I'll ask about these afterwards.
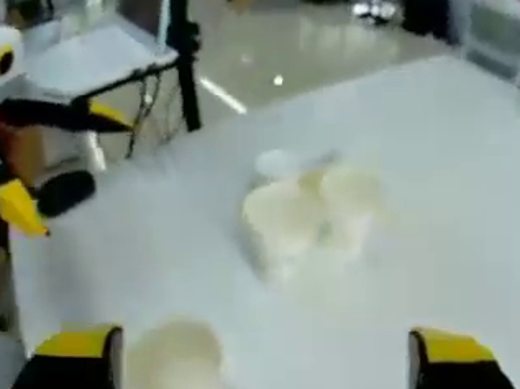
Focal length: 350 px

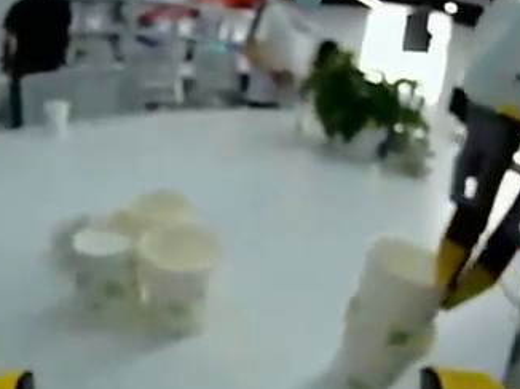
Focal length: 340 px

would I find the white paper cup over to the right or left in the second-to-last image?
right
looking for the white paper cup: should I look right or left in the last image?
left
